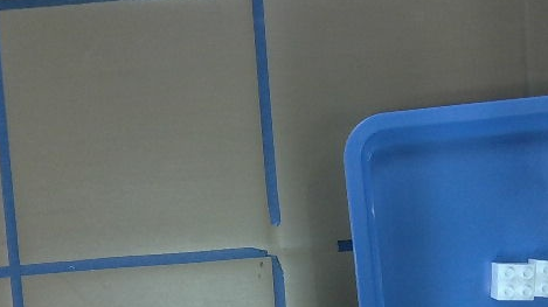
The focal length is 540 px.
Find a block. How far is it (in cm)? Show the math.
Location: (513, 279)
Edge pixels: (491, 281), (533, 281)
Apparent size = 533 - 491 = 42 px
True size ≈ 3.6 cm
Distance from the camera = focal length * true size / apparent size = 540 * 3.6 / 42 = 46.3 cm
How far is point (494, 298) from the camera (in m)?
0.487
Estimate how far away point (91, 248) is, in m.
0.497
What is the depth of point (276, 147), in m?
0.493
